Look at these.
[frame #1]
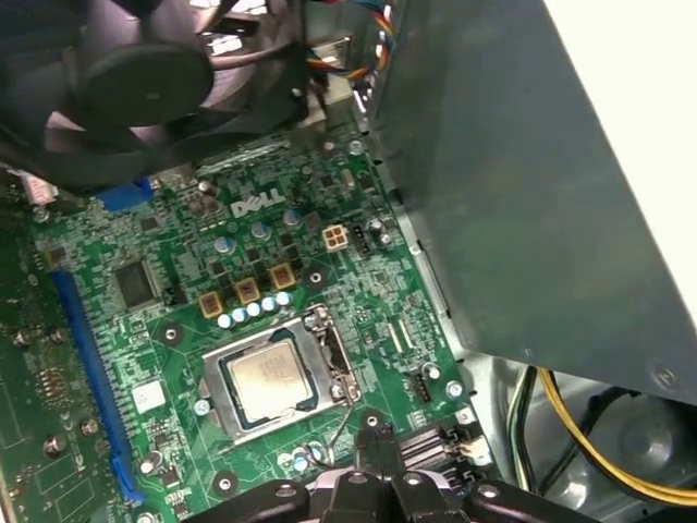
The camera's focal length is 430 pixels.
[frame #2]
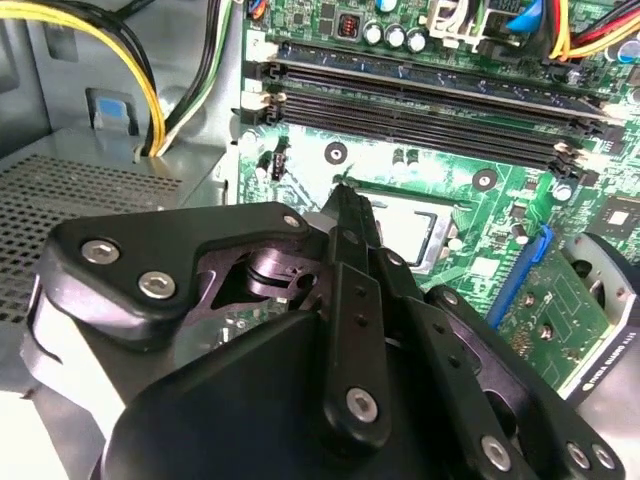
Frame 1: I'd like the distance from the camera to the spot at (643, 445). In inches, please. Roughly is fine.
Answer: 9 in
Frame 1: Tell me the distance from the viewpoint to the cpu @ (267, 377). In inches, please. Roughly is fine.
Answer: 8 in
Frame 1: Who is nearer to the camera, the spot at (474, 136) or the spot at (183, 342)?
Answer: the spot at (474, 136)
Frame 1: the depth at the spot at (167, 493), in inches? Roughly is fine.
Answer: 8 in
